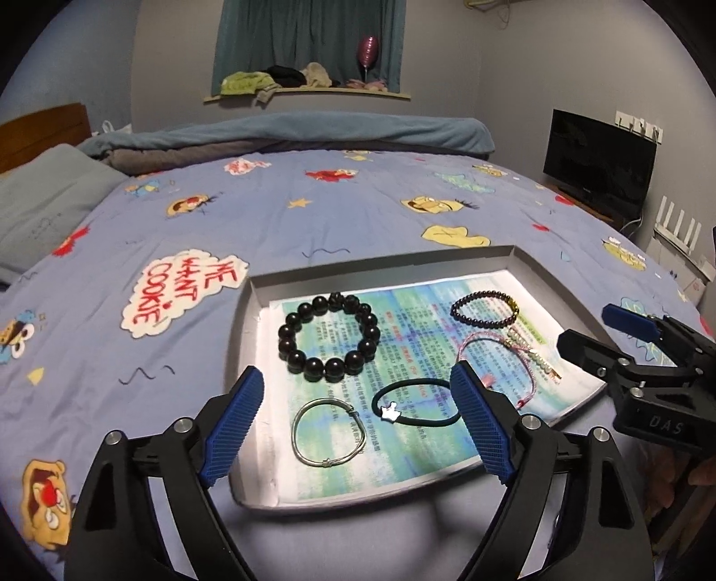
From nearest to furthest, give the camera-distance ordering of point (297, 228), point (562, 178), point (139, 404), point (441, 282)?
point (139, 404)
point (441, 282)
point (297, 228)
point (562, 178)

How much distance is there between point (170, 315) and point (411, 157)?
907 millimetres

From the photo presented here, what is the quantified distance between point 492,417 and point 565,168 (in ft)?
5.77

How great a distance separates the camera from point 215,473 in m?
0.06

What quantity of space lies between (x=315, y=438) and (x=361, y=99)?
231.4 cm

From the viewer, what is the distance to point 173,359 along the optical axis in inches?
7.44

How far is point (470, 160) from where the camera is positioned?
37.65 inches

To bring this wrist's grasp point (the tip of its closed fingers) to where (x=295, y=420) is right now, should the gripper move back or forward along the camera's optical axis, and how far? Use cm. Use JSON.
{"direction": "forward", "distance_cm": 3.2}

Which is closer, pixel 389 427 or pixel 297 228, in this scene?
pixel 389 427

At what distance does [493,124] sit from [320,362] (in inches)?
96.23

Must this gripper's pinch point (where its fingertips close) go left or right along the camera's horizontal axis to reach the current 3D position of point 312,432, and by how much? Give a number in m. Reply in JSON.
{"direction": "left", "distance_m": 0.029}

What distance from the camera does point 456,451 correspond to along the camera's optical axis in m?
0.14

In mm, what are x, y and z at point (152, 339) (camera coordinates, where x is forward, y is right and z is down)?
(202, -190, 41)

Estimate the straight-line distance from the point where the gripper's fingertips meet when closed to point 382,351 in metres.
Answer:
0.09

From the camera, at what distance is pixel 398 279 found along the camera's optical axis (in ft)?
0.89

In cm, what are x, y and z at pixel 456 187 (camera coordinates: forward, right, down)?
(60.0, 23.7, -26.0)

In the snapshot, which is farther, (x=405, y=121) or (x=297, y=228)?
(x=405, y=121)

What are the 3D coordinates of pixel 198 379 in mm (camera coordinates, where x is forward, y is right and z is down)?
(179, -123, 65)

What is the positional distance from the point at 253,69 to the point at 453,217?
250.3cm

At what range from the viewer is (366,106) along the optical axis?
1.83 m

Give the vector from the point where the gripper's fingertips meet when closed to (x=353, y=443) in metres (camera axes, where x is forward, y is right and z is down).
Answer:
(0.022, -0.003, 0.056)

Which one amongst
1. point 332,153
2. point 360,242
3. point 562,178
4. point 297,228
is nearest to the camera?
point 360,242

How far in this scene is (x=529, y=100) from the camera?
1293mm

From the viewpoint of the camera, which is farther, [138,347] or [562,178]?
[562,178]

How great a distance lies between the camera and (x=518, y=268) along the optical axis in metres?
0.28

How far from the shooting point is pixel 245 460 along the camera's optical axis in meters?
0.12

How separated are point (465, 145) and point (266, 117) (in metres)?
0.83
